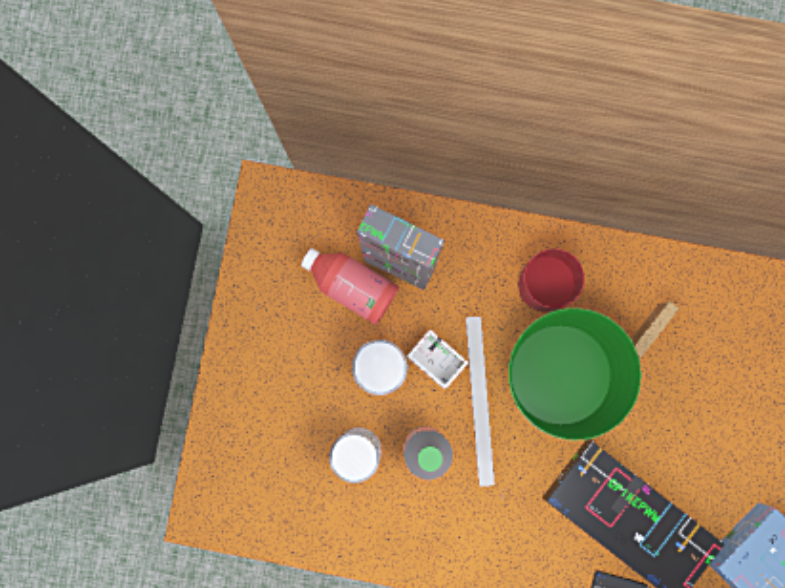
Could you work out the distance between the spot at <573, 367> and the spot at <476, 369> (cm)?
14.2 cm
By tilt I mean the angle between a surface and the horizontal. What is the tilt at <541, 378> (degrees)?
0°
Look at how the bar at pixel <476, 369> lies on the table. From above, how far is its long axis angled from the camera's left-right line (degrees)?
86°
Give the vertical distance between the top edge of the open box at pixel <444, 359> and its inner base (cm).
4.4 cm
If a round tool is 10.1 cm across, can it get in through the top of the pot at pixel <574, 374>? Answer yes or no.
yes
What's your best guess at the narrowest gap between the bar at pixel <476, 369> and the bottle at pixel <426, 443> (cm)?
4.1 cm
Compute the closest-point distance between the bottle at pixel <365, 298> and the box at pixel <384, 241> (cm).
0.9 cm
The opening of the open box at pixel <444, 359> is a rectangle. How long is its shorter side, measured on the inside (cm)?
4.2 cm
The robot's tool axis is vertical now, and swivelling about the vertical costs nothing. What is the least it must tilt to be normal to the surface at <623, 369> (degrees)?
80°
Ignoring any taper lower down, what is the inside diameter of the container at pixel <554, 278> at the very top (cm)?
8.1 cm
